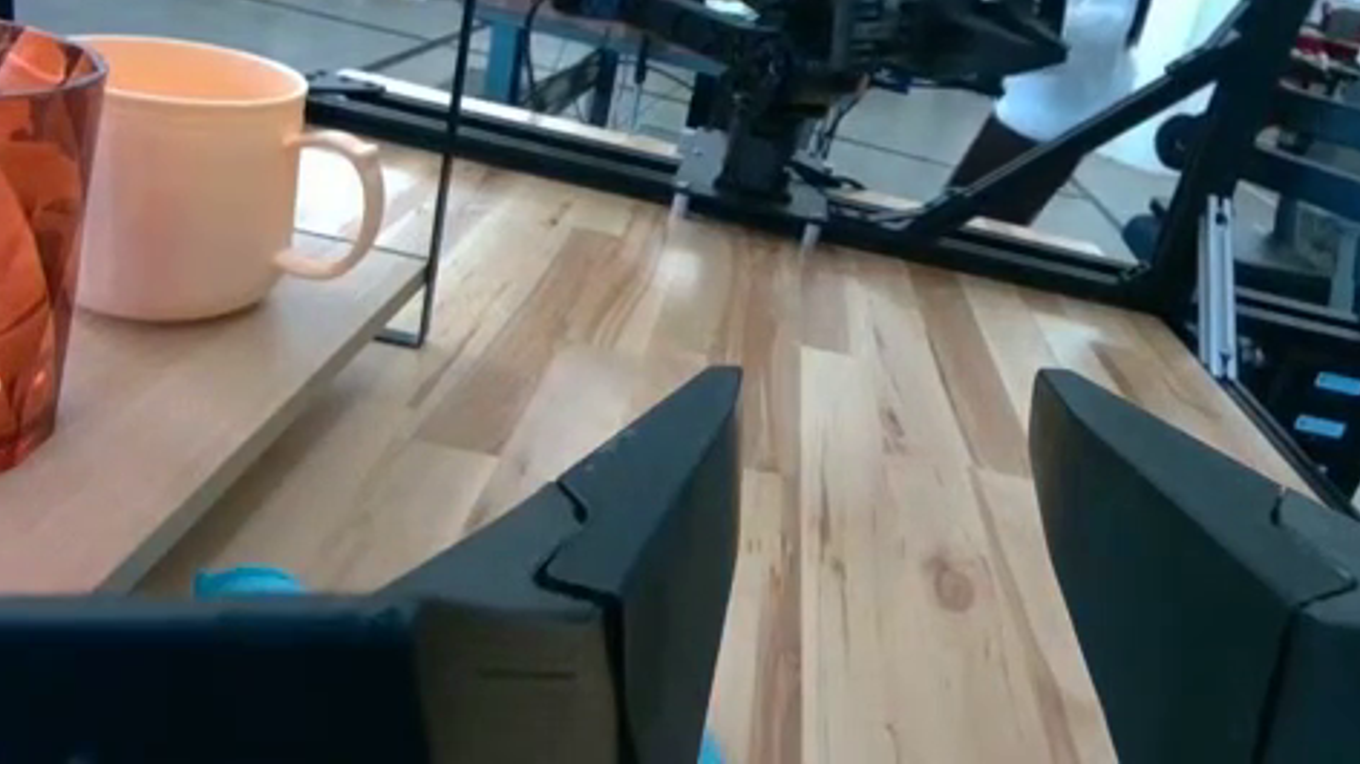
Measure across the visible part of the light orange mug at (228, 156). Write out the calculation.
Physical size ≈ 10.4 cm
Opposite edges: (226, 50), (232, 312)
Size in pixels = √((232 − 226)² + (312 − 50)²) = 262 px
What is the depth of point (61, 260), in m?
0.259
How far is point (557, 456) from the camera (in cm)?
41.0
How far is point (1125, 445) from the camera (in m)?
0.084
